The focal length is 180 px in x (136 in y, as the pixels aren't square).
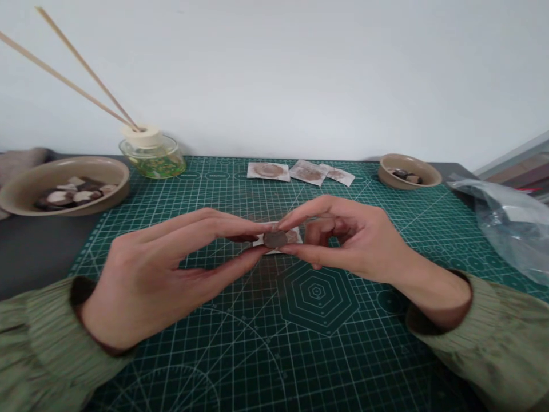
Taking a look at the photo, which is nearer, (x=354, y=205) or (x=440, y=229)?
(x=354, y=205)

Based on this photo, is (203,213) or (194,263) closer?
(203,213)

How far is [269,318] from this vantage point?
174 millimetres

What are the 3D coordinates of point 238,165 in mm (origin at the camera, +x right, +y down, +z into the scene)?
(-65, -96, 322)

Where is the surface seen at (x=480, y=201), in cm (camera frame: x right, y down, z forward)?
(39.8, -1.0, 33.6)

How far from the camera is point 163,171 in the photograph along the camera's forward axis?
0.265 m

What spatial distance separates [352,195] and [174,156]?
0.963ft

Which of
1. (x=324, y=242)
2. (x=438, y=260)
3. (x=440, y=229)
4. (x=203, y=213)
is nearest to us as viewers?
(x=203, y=213)

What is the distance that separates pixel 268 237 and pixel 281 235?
0.011 m

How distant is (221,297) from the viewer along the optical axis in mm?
182

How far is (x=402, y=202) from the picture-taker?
1.031ft

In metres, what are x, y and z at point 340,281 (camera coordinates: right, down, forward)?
(0.077, 0.117, 0.206)

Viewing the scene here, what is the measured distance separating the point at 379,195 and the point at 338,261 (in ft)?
0.784

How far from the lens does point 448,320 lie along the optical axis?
0.154 meters

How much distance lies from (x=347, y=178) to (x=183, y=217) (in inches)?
11.69

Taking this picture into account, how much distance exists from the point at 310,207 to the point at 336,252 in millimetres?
55

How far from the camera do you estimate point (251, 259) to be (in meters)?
0.146

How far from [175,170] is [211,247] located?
168 mm

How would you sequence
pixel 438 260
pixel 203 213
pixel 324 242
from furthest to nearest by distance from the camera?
pixel 438 260 → pixel 324 242 → pixel 203 213

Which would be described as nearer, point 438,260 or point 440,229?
point 438,260

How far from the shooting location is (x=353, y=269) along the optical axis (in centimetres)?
14.7

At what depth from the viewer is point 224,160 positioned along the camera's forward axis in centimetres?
32.9

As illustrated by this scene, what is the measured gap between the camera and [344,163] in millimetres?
376
